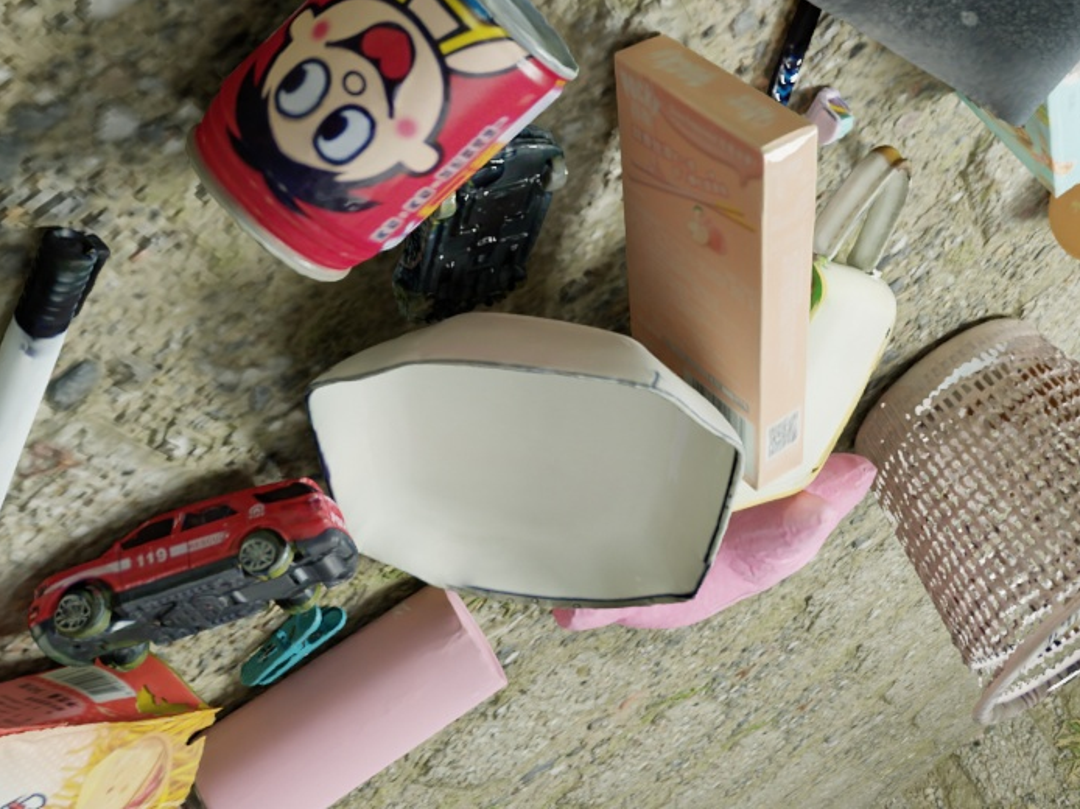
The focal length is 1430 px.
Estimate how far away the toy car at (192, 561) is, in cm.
55.5
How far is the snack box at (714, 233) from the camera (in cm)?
52.7
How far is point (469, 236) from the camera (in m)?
0.484
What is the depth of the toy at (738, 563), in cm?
80.1
